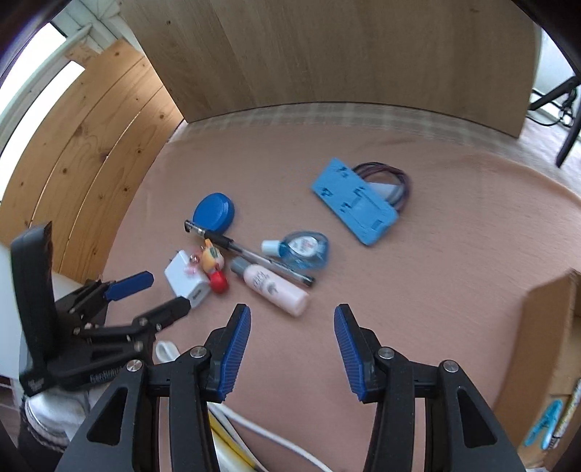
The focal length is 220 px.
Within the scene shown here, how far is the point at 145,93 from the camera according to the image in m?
0.30

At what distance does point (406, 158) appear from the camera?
18.7 centimetres

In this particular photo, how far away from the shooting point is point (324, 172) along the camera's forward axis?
0.629 feet

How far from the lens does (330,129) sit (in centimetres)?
22.8

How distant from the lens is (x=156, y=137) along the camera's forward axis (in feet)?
1.17

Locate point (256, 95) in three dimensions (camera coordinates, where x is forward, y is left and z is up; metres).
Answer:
(0.267, 0.052, 0.225)

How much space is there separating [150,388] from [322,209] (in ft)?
0.59

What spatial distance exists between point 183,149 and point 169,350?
1.004 feet

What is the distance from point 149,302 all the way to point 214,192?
15.7 centimetres

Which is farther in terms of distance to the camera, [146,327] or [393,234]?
[393,234]

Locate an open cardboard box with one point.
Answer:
[545, 326]

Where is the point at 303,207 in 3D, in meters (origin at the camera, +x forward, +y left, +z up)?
(0.203, -0.010, 0.039)

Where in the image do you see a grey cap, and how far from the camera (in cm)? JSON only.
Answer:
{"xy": [239, 266], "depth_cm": 18.7}

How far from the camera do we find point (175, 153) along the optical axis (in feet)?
1.06

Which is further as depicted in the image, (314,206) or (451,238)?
(314,206)

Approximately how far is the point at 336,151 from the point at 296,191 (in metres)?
0.06

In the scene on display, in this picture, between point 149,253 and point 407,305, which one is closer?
point 407,305

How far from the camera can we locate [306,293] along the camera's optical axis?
0.16 meters

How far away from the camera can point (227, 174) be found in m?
0.25

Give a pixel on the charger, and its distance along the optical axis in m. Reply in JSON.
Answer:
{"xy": [181, 277], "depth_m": 0.193}
